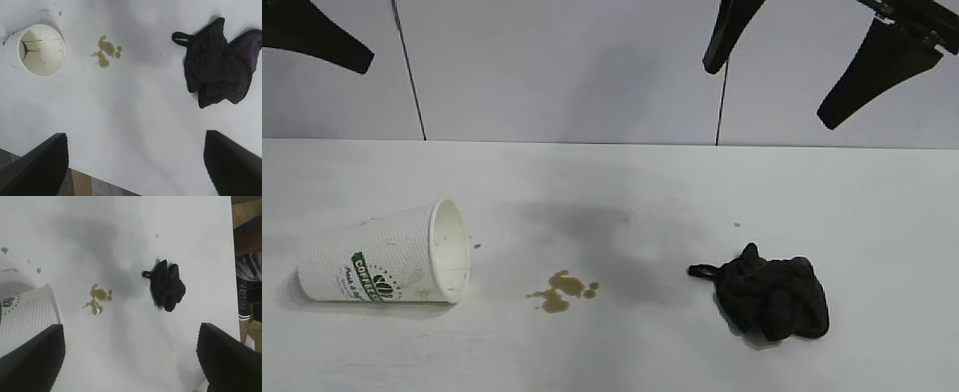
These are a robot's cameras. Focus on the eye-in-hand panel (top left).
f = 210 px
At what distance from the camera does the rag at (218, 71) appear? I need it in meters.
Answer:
0.243 meters.
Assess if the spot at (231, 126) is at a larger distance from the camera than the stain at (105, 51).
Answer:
No.
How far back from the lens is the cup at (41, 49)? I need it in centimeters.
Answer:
35.4 centimeters.
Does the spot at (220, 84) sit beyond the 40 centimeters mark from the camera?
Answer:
No.
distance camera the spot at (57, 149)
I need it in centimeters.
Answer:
10.6 centimeters.
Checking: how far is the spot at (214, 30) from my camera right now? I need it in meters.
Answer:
0.254 meters.
